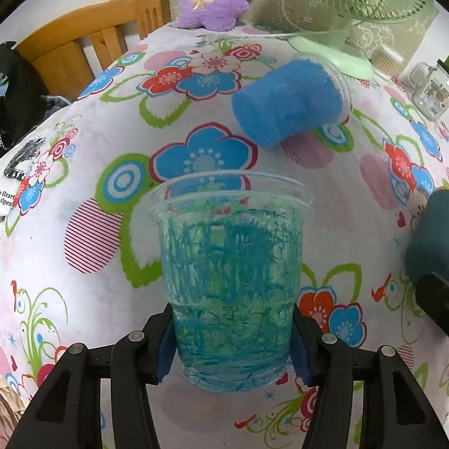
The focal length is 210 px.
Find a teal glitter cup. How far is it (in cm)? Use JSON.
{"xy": [230, 228], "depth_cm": 7.2}
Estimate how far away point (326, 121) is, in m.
0.14
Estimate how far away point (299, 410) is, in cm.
11.4
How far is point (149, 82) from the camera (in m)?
0.19
